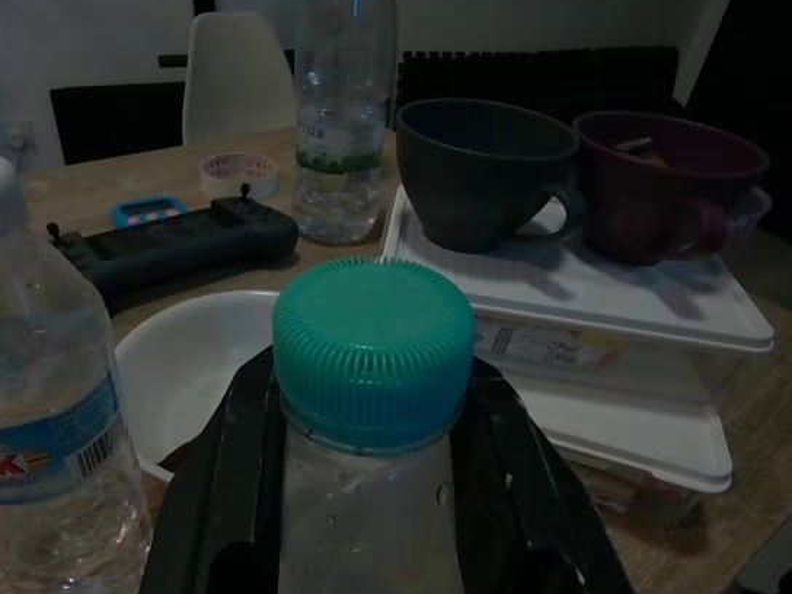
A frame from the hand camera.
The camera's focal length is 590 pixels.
Wider than 4.8cm? I mean the teal cap at (373,332). Answer yes or no. -> No
Which is farther from the spot the photo was taken from, the white bowl at (178,358) or the teal cap at (373,332)? -> The white bowl
